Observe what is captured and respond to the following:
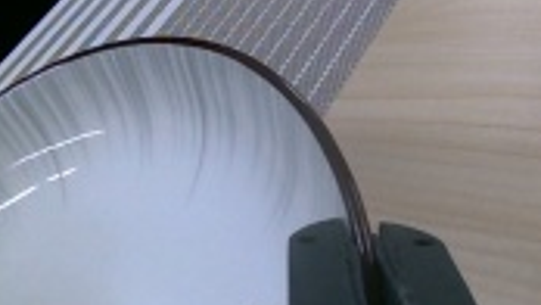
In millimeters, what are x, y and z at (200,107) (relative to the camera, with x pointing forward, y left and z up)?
(168, 17, 10)

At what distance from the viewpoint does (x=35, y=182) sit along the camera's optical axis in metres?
0.19

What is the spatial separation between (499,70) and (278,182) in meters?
0.12

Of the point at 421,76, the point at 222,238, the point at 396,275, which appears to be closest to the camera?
the point at 396,275

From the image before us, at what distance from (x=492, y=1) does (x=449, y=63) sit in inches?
1.35

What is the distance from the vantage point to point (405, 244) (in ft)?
0.33

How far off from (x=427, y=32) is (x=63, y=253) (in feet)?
0.53

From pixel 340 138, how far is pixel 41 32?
306 mm

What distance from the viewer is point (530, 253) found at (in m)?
0.17

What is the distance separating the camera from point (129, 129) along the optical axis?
0.18 m

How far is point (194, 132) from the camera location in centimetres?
16.9

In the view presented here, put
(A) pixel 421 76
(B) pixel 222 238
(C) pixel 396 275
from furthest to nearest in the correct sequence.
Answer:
(A) pixel 421 76 > (B) pixel 222 238 > (C) pixel 396 275

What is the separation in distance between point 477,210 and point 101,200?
4.17 inches

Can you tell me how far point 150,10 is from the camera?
415 mm

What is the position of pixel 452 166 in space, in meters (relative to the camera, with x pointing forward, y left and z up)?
(0.210, -0.057, -0.005)

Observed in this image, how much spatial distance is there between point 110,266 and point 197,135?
42 millimetres

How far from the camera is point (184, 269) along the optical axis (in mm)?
166

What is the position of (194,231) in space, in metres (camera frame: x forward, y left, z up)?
(0.167, 0.019, -0.020)

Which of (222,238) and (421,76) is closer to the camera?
(222,238)

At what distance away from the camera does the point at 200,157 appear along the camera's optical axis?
0.17 metres

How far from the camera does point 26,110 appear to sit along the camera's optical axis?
0.19m

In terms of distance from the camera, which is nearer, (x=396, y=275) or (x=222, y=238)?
(x=396, y=275)
